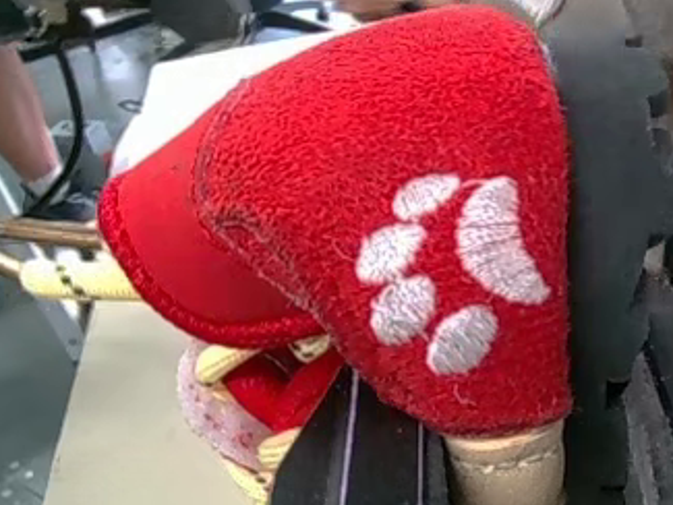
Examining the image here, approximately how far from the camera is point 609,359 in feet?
0.224

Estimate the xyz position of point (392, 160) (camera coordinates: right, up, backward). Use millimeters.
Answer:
(5, 7, -66)

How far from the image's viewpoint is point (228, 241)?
0.237 ft

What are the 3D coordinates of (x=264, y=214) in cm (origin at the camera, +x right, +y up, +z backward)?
(-0.6, 0.3, -6.8)

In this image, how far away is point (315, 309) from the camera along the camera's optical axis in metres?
0.070

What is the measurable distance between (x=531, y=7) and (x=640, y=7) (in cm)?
2.5

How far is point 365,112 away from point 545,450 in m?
0.033

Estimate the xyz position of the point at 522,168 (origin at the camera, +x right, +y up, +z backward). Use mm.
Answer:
(15, 7, -64)

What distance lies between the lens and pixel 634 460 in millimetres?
71

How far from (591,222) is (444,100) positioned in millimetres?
16

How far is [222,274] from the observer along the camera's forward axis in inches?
3.37

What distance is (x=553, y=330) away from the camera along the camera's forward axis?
0.064 metres

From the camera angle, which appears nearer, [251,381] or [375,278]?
[375,278]

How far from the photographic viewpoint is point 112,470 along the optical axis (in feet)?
1.200

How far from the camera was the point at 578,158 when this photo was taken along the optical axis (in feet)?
0.221

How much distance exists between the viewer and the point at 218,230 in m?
0.072

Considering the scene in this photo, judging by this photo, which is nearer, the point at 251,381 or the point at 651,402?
the point at 651,402

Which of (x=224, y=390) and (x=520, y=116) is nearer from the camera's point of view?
(x=520, y=116)

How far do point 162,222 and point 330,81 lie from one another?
0.090 feet

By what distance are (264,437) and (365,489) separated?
0.134ft
